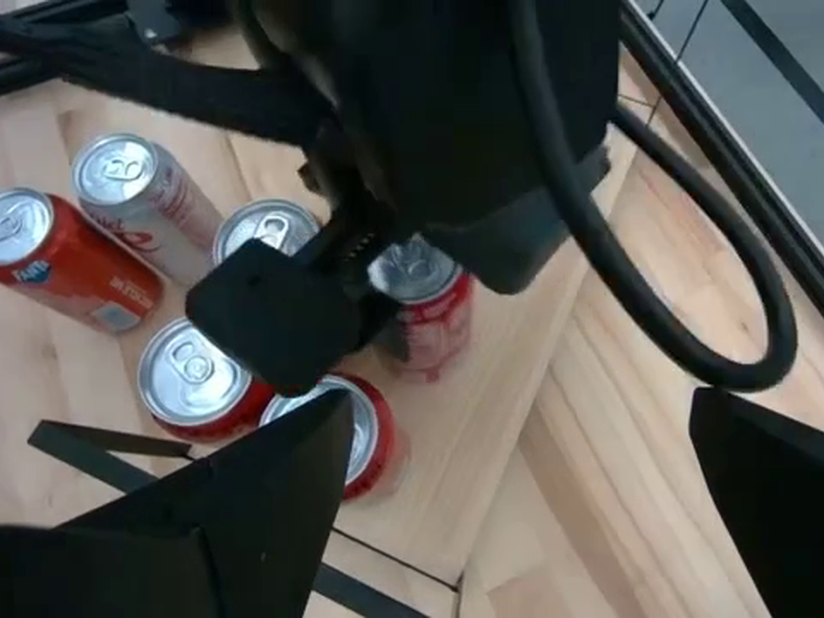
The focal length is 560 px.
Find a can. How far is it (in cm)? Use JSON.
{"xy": [31, 242], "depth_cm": 33.7}
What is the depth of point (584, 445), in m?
0.420
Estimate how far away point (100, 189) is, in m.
0.344
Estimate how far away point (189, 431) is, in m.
0.261
